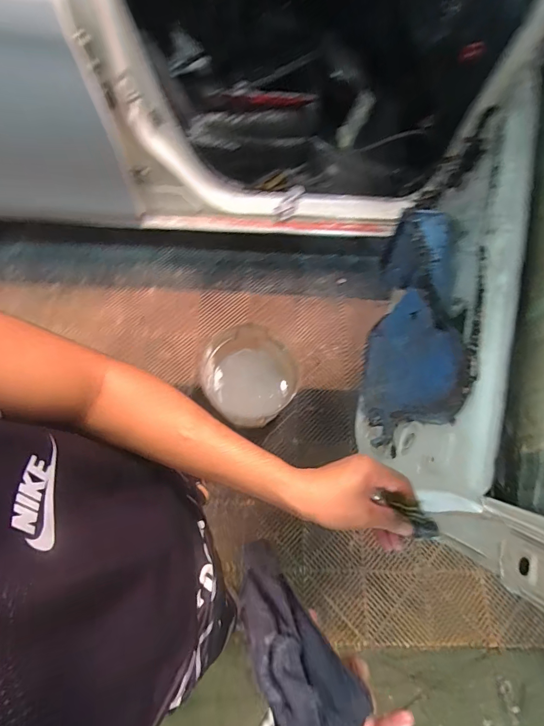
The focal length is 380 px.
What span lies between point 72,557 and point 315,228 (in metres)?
1.288

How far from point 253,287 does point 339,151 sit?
0.591 m

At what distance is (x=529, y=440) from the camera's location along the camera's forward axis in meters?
0.437

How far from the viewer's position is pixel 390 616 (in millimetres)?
1226

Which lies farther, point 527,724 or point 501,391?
point 527,724

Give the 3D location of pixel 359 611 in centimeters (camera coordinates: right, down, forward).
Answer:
(27.1, 76.4, 122.2)

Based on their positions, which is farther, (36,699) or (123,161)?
(123,161)

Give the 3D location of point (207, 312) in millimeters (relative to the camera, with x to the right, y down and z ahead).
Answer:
(-248, -202, 1466)

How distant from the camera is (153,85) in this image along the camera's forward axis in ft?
3.011

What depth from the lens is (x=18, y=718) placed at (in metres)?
0.234

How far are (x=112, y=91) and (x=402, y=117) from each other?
89.8 centimetres

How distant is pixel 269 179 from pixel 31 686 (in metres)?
1.353

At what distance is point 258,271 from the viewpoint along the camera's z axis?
5.174 ft

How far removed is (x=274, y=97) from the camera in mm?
1083

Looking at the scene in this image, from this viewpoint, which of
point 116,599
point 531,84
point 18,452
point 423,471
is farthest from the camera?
point 531,84

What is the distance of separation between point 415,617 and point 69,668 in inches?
49.81

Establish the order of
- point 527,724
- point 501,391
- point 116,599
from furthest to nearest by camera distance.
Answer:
point 527,724 → point 501,391 → point 116,599

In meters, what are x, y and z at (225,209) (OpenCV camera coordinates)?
(-0.159, -0.534, 1.280)

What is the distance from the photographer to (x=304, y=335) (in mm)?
1523

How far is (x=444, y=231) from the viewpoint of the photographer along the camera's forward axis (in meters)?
0.776

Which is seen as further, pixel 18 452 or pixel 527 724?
pixel 527 724

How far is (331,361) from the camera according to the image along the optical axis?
1481 mm

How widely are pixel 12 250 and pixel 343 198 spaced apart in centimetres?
125.3
